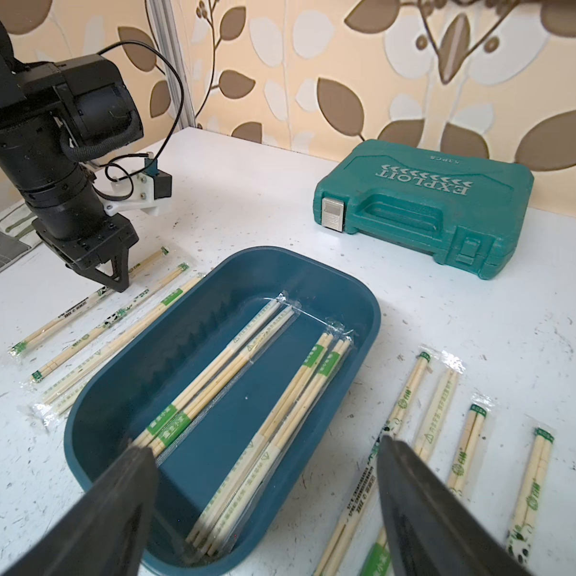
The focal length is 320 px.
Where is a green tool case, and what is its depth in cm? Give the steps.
Pixel: (446, 205)
Edges: (336, 167), (521, 228)
Size in the image = √((521 − 336)² + (228 − 167)²) = 195 px
Physical size ≈ 23.9 cm
Distance from the camera = focal length × physical size / size in the image = 320 × 23.9 / 195 = 39.2 cm
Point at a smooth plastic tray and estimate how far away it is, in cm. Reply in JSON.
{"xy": [138, 382], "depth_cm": 29.1}
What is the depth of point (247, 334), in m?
0.347
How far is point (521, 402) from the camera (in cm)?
27.5
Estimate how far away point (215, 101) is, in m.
0.776
